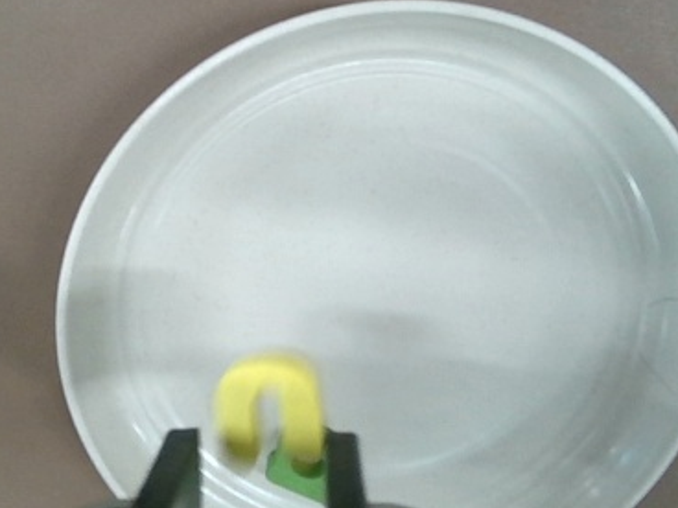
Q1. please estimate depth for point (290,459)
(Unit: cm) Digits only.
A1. 16.0

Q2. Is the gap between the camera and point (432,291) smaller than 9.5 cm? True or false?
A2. false

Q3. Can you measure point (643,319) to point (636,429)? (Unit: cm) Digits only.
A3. 3.8

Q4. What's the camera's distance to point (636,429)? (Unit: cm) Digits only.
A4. 23.9

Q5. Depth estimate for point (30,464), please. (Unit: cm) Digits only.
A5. 24.8

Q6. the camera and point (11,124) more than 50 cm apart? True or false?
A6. false

